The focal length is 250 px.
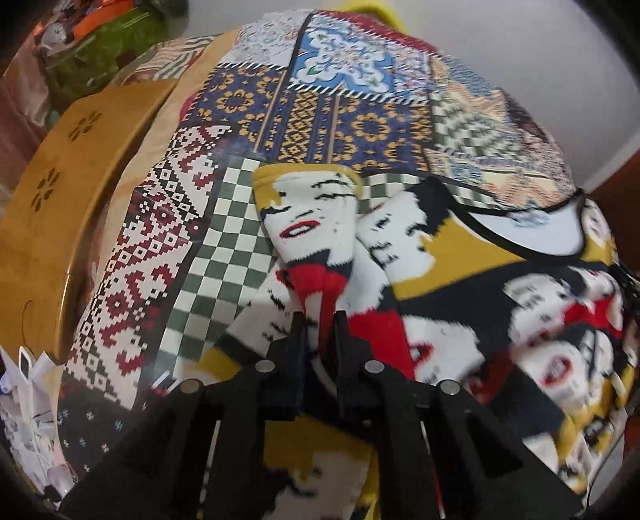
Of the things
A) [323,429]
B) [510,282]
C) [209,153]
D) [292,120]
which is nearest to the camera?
[323,429]

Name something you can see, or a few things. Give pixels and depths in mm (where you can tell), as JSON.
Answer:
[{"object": "patchwork bedspread", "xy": [320, 132], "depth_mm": 229}, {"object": "wooden board", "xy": [80, 168]}]

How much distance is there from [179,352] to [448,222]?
198 millimetres

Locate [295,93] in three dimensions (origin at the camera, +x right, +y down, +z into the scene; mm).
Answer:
(-29, -188, 234)

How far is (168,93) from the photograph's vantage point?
0.268m

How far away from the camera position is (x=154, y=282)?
14.2 centimetres

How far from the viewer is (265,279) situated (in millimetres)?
154

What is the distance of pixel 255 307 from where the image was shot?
0.142 metres

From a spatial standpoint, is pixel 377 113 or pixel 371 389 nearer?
pixel 371 389

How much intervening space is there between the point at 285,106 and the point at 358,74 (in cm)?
11.1

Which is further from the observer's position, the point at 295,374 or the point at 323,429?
the point at 323,429

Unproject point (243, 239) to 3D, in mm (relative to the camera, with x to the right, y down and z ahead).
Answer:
(-58, -14, 179)

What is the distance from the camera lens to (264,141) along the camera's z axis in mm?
210

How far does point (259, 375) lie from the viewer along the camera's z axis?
2.85 inches

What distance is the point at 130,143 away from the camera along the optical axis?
0.753 feet

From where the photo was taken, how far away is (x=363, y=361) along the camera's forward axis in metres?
0.082

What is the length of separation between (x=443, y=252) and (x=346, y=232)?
68 mm

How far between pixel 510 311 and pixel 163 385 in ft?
0.708
